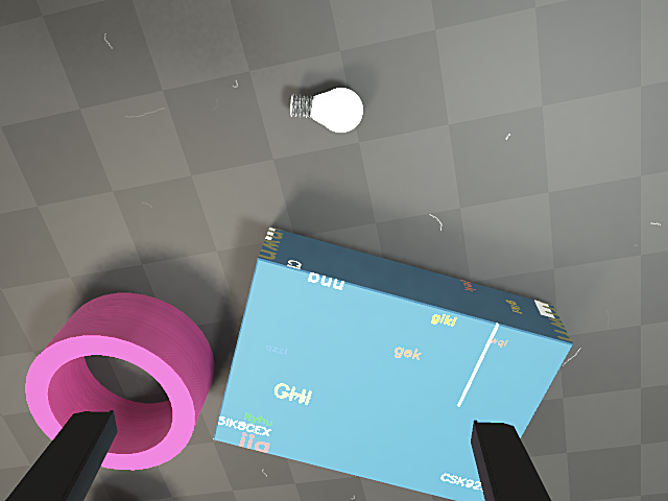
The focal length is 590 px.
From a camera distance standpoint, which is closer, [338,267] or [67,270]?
[338,267]

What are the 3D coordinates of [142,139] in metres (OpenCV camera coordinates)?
(-0.107, -0.062, 0.331)

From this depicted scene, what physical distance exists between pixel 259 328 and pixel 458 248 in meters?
0.12

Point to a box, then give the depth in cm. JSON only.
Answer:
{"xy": [382, 365], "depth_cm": 33.7}

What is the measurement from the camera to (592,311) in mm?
362

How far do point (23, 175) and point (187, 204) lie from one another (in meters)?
0.10

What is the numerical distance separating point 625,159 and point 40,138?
0.32 m

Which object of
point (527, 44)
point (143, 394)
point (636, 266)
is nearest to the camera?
point (527, 44)

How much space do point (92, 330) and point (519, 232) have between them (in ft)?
0.82

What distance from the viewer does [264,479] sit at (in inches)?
17.35

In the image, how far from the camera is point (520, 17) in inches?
11.50

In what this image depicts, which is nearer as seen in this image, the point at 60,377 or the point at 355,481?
the point at 60,377

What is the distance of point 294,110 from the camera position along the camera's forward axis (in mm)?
302

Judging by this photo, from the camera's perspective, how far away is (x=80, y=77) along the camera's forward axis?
31.8 cm

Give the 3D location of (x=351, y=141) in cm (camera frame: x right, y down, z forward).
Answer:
(0.9, -6.0, 32.5)

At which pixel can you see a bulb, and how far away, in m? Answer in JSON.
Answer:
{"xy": [330, 109], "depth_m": 0.296}

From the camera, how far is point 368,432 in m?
0.36

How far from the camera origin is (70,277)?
37.4 centimetres

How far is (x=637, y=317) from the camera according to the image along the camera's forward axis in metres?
0.36
